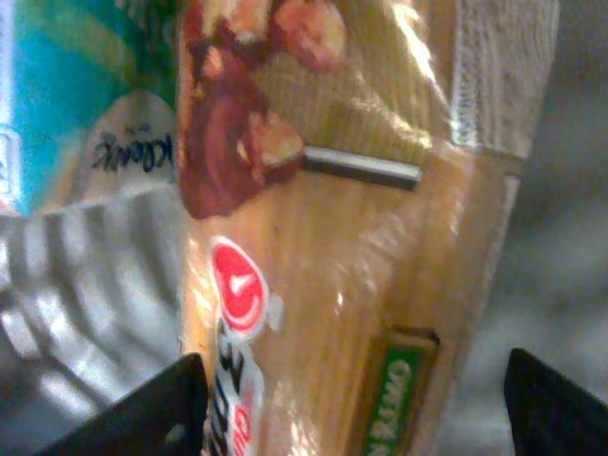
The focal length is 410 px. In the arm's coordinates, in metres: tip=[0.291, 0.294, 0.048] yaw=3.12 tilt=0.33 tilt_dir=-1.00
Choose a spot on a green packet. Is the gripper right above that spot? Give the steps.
Green packet: at (67, 63)
Going straight down, the gripper lands at: (355, 374)
Error right in the image ≈ -0.047 m
Error up in the image ≈ 0.065 m
Image right, in the arm's axes = (cos(yaw), sin(yaw)) = (cos(3.12), sin(3.12)) = (-1.000, 0.022)
Image up, in the arm's axes = (-sin(yaw), cos(yaw)) = (-0.022, -1.000)
Move = error right · image right + error up · image up = -0.047 · (-1.000, 0.022) + 0.065 · (-0.022, -1.000) = (0.046, -0.066) m
Goal = tip + move = (0.291, 0.294) + (0.046, -0.066) = (0.337, 0.228) m
Length of the move = √(0.046² + (-0.066)²) = 0.080 m
Lined up (within 0.02 m)? 0.080 ≥ 0.02, so no
